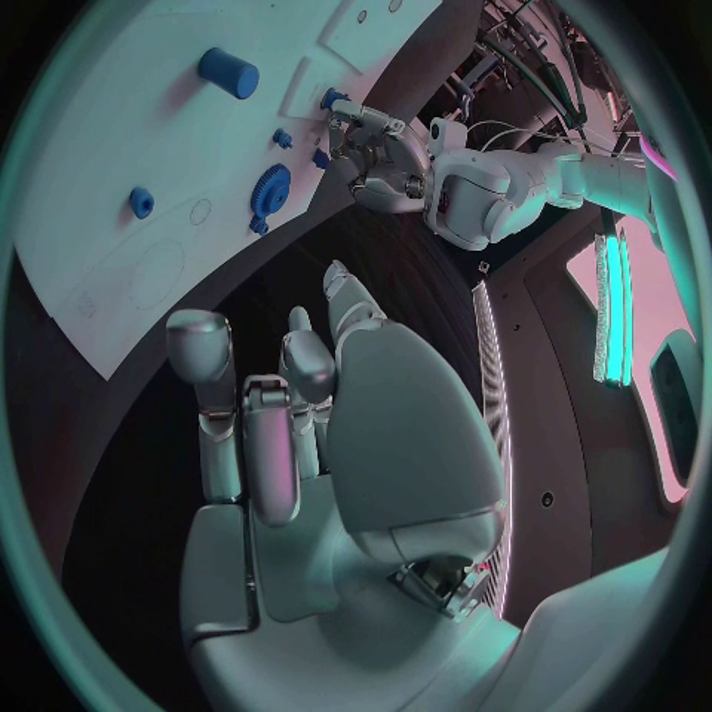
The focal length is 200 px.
The depth at the gear @ (x=272, y=189) is 0.19 metres.
The depth at the spot at pixel (x=411, y=244) is 1.54 metres.
The depth at the spot at pixel (x=469, y=269) is 2.38 metres.
The depth at the spot at pixel (x=473, y=276) is 2.39 metres.
The depth at the spot at pixel (x=371, y=267) is 1.01 metres.
The depth at the spot at pixel (x=494, y=392) is 1.33 metres.
The camera is separated from the spot at pixel (x=235, y=281) by 0.31 metres.
The picture puts the spot at pixel (x=413, y=315) at a depth of 1.12 metres.
